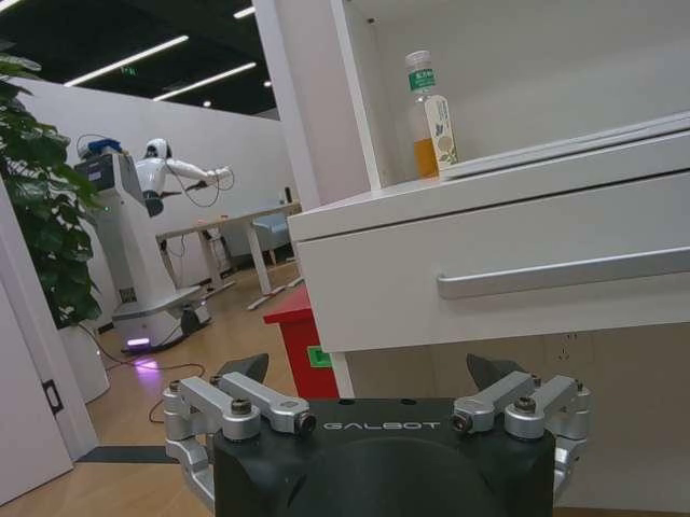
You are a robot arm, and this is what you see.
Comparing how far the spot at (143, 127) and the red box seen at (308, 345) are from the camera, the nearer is the red box seen at (308, 345).
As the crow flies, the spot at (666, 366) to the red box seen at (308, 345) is 64.6 cm.
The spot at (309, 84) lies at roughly 93.6 cm from the camera.
